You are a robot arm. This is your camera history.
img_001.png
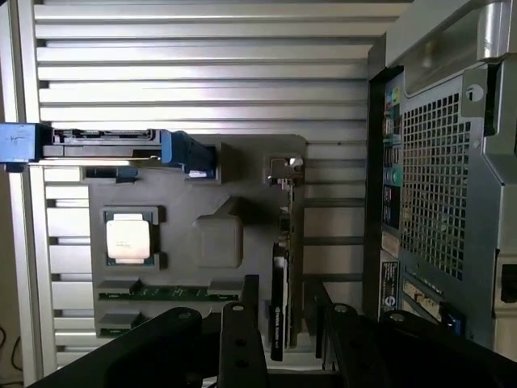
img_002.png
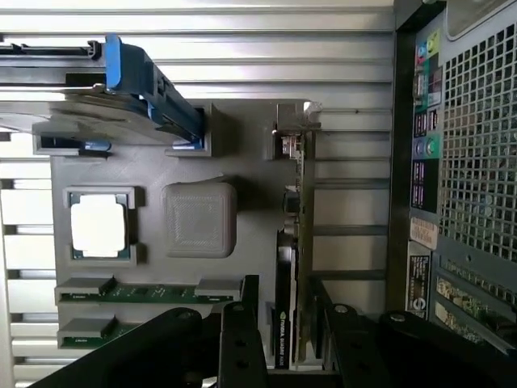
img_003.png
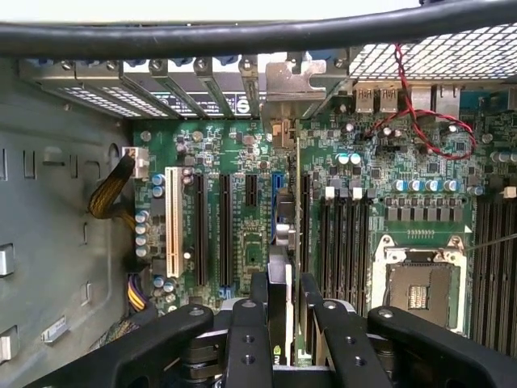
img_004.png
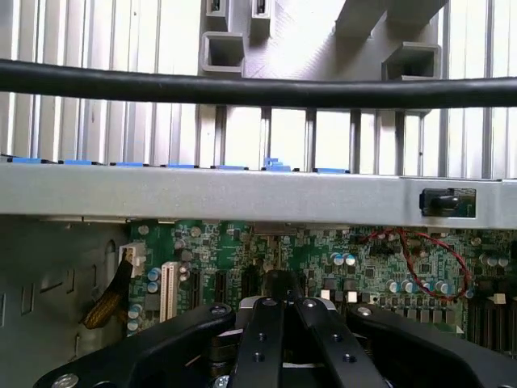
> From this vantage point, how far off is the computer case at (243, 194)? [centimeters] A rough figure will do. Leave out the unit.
10
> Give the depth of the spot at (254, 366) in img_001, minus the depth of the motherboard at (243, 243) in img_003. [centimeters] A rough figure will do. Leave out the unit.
-18
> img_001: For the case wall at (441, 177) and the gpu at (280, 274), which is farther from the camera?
gpu
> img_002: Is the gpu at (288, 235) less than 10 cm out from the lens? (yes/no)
No.
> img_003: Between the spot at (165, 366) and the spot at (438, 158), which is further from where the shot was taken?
spot at (438, 158)
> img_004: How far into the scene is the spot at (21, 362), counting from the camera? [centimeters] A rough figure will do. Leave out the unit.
15
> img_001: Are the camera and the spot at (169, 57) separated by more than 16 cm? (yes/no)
Yes.
